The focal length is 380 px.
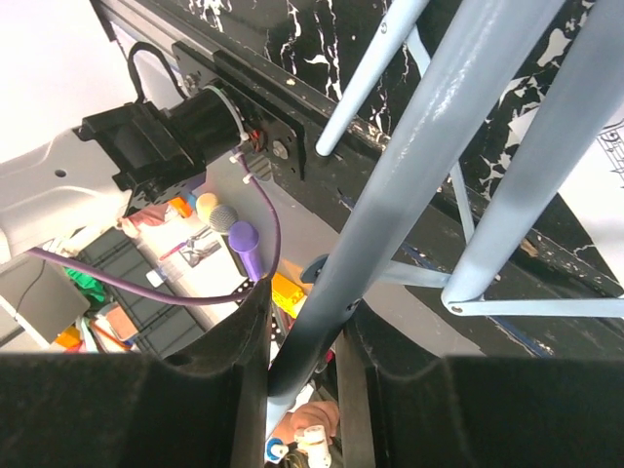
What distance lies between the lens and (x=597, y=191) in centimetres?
16.2

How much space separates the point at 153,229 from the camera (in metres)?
1.38

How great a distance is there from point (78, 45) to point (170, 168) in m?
0.36

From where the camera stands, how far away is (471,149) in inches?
7.85

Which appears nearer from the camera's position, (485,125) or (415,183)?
(415,183)

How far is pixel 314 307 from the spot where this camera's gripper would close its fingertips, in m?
0.04

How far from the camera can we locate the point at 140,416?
1.40 inches

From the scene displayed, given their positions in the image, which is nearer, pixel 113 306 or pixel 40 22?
pixel 40 22

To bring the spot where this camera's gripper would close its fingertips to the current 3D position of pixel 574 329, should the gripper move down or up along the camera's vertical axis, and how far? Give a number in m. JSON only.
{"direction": "down", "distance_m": 0.036}

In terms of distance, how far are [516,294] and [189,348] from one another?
235mm

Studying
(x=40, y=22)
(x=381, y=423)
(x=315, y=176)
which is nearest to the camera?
(x=381, y=423)

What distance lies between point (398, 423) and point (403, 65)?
18.8 centimetres

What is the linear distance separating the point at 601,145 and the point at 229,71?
11.97 inches

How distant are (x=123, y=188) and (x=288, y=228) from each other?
23.9 centimetres

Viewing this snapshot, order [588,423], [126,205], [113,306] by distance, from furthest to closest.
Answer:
[113,306] > [126,205] > [588,423]

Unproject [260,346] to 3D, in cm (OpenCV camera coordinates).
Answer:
(-1.2, 2.5, 8.9)

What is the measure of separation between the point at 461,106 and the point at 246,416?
7.0 centimetres

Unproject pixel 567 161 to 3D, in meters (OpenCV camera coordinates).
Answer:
(0.097, -0.029, 0.143)

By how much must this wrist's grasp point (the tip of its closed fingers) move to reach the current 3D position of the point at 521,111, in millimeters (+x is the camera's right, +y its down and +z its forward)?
(93, -75, 16)

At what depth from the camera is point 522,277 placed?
0.24 m

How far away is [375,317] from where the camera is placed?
0.10m

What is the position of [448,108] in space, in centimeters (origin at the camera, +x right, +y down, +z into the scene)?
(2.6, -2.4, 7.2)

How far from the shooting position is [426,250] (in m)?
0.29

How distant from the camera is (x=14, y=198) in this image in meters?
0.25

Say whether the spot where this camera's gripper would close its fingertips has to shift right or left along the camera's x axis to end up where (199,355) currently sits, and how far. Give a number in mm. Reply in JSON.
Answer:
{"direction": "left", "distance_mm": 21}

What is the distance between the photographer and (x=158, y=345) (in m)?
2.16
